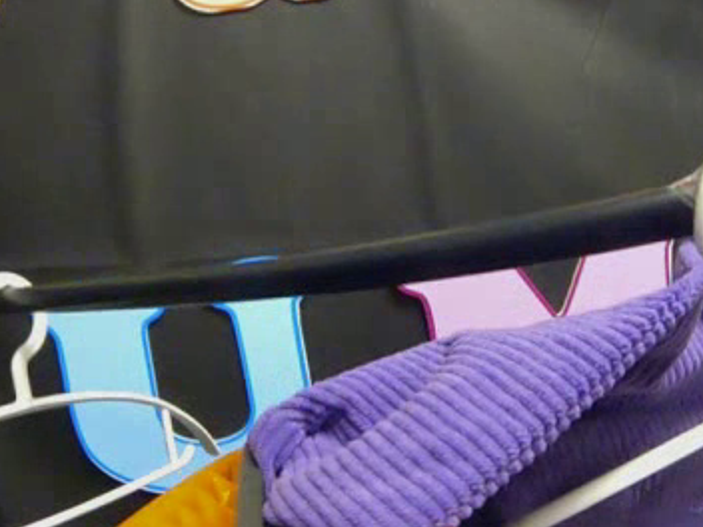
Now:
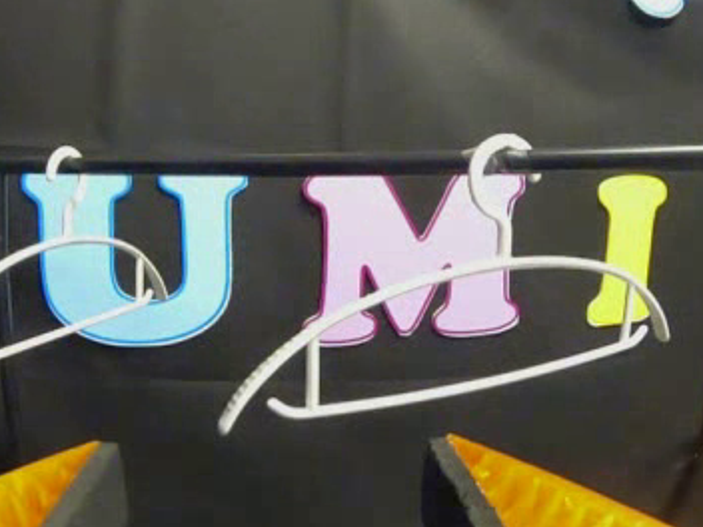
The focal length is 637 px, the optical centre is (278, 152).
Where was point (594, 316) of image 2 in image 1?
out of view
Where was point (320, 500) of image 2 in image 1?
out of view
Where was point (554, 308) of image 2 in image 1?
out of view
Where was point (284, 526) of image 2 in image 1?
out of view
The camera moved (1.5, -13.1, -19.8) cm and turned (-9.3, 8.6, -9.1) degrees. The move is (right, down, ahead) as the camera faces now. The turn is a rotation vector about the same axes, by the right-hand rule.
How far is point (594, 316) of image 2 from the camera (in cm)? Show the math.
In image 1: out of view, so can't triangulate
Depth by eye ~ 96.7 cm
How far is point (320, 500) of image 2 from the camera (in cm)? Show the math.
In image 1: out of view, so can't triangulate
Depth by eye ~ 92.1 cm
